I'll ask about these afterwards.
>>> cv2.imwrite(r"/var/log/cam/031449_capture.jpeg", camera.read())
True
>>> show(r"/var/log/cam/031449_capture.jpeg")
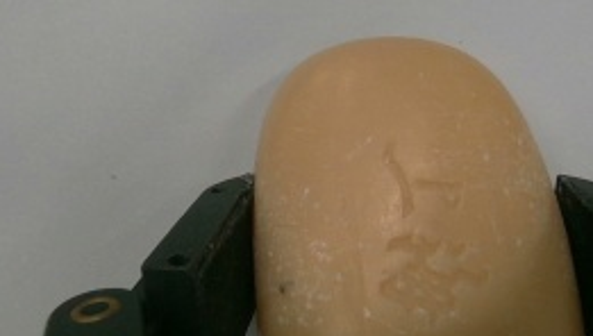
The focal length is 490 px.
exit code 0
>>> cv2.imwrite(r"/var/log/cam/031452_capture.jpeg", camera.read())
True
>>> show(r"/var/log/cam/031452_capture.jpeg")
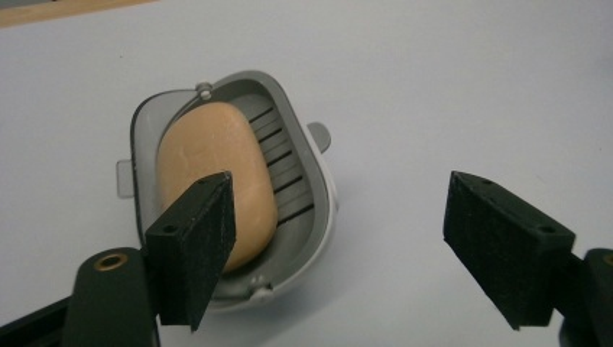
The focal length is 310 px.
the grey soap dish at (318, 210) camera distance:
14.5cm
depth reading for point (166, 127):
18.0cm
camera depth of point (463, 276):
18.3cm
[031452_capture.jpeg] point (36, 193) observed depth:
19.2cm
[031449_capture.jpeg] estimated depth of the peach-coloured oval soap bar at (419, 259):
6.8cm
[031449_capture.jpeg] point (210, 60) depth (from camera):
13.0cm
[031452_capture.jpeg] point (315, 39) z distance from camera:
30.3cm
